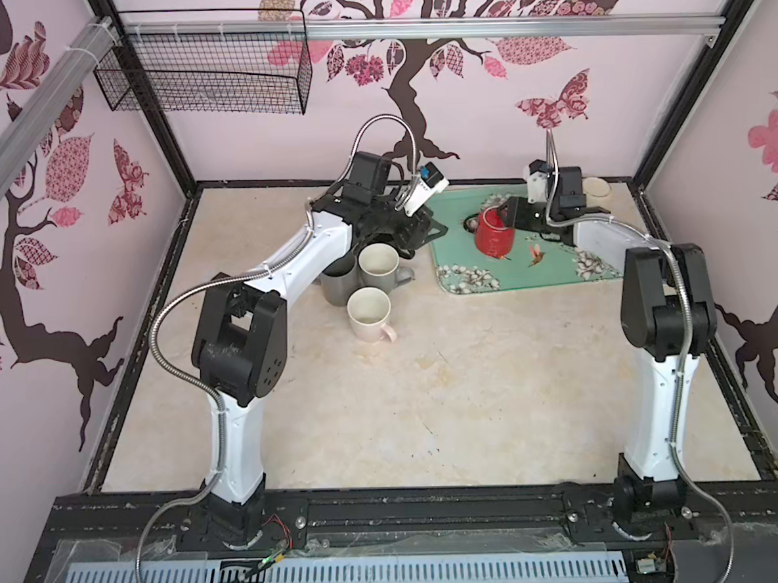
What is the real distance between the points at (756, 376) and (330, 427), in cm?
80.7
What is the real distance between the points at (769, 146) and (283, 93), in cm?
88.7
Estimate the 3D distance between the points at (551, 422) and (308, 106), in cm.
74.2
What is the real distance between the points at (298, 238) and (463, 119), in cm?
67.2
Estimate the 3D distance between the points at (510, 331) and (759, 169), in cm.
54.7
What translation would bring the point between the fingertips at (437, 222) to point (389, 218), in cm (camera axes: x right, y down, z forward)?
-8.9, -0.7, -11.1
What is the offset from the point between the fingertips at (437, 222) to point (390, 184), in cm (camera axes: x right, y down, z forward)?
-8.8, -6.1, -13.1
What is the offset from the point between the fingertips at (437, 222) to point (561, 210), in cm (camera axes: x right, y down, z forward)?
21.4, -2.2, -5.9
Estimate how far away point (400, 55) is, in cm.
101.6
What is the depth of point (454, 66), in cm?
104.5
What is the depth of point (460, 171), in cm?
124.5
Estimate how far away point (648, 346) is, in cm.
60.4
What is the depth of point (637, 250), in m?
0.61
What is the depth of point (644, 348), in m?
0.61
